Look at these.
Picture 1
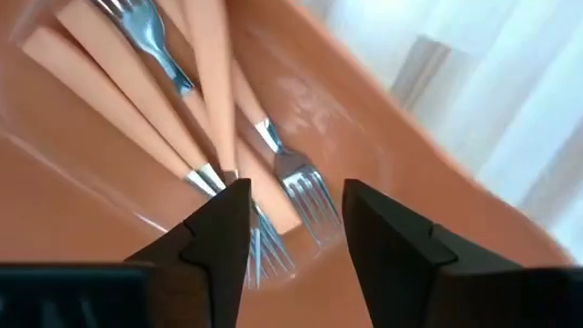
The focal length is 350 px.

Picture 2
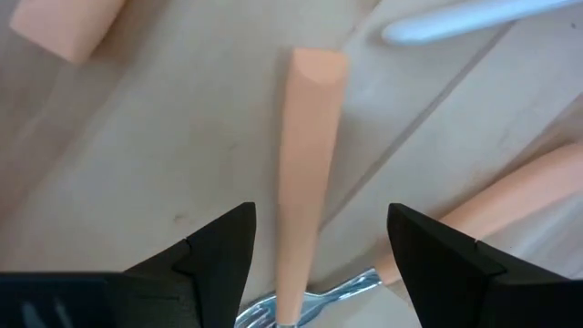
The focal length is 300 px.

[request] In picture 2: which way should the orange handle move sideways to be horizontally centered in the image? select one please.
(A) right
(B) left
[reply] B
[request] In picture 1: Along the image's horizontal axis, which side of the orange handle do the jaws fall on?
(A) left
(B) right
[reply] B
